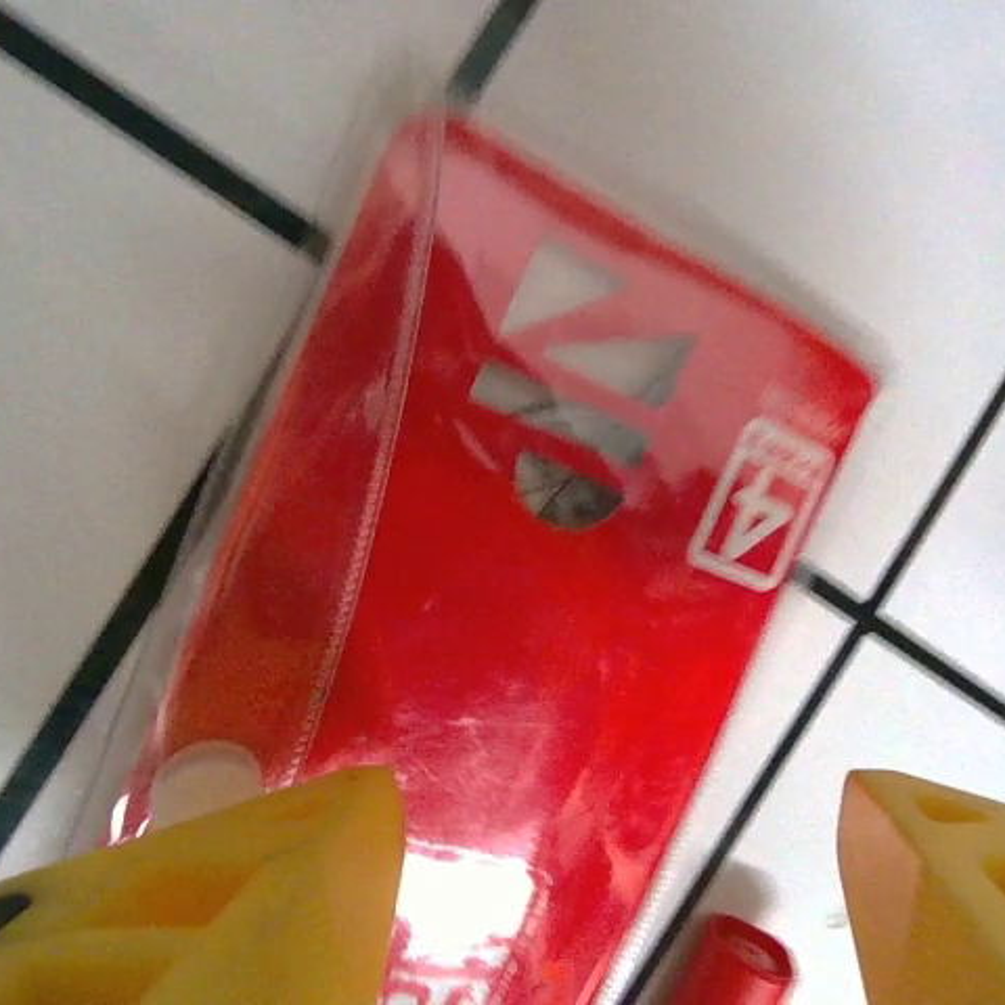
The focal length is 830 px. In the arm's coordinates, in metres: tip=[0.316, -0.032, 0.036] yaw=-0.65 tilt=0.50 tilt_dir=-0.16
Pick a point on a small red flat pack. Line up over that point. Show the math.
Small red flat pack: pixel (526, 608)
Going straight down, the gripper lands at: (548, 725)
Gap right in the image ~ -0.002 m
Gap up in the image ~ 0.017 m
Image right, in the arm's axes = (cos(yaw), sin(yaw)) = (cos(-0.65), sin(-0.65)) = (0.796, -0.605)
Image up, in the arm's axes = (-sin(yaw), cos(yaw)) = (0.605, 0.796)
Move = gap right * image right + gap up * image up = -0.002 * (0.796, -0.605) + 0.017 * (0.605, 0.796) = (0.009, 0.015) m
New position = tip + move = (0.316, -0.032) + (0.009, 0.015) = (0.325, -0.017) m
Length of the move = sqrt(0.009**2 + 0.015**2) = 0.017 m
Lined up before the move (within 0.02 m)? 0.017 < 0.02, so yes
